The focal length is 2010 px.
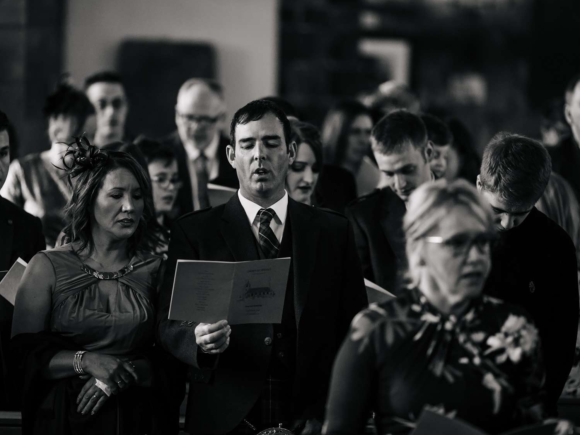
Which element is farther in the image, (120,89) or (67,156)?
(120,89)

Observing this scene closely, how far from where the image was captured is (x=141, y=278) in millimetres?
6650

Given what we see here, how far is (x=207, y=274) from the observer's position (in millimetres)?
5730

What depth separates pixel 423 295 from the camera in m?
4.51

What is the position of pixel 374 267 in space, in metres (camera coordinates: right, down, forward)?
(0.32, 0.19, 7.65)

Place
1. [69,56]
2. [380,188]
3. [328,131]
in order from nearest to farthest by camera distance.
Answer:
[380,188], [328,131], [69,56]

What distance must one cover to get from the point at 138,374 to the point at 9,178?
3.96 meters

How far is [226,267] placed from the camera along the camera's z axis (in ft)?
18.8

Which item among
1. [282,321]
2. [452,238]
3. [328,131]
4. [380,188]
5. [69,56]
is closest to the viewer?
[452,238]

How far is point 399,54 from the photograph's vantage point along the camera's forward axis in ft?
64.4

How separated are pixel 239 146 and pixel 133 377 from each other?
817mm

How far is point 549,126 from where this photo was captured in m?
14.2

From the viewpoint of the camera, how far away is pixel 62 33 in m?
17.8

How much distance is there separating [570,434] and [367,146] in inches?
243

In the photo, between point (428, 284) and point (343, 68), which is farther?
point (343, 68)

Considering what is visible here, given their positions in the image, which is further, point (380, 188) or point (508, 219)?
point (380, 188)

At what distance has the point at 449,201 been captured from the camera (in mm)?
4435

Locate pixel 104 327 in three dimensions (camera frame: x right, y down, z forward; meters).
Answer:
(-0.60, 0.35, 6.47)

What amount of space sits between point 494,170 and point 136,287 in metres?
1.23

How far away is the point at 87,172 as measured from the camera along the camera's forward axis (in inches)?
265

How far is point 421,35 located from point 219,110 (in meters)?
9.14

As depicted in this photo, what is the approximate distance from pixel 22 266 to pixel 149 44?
11445 mm

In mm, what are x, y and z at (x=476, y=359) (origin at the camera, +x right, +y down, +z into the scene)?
(412, 313, 4440)
